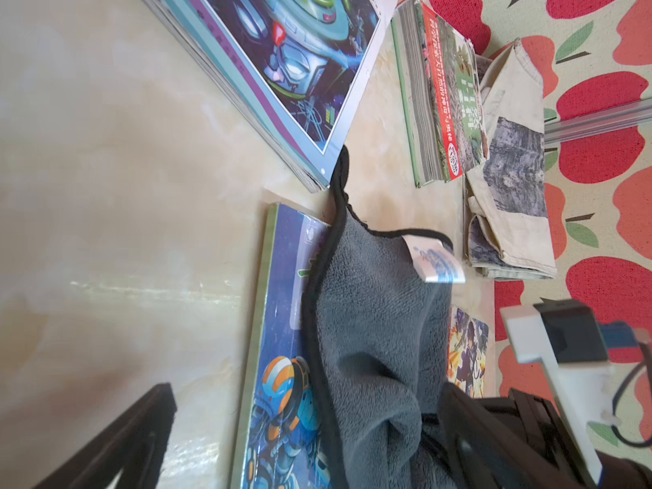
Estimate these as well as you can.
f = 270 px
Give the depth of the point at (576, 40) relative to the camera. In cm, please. 49.3
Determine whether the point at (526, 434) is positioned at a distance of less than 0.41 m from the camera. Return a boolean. True
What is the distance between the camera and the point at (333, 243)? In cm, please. 17.2
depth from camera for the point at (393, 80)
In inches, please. 11.5
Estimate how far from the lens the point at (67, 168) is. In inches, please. 3.4
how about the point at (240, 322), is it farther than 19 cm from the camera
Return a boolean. False
